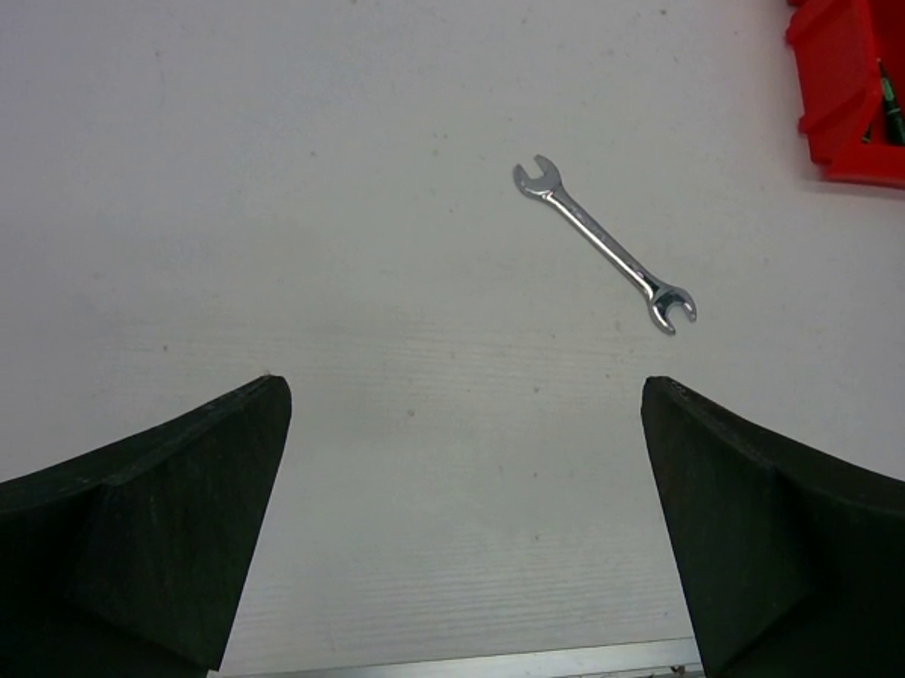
Question: Approach-axis distance from fingertips to the wrench, please. Tell me briefly.
Answer: The wrench: 269 millimeters.

Question: side-to-side offset of the wrench from fingertips
Tell me briefly.
Answer: Close to 49 millimeters right.

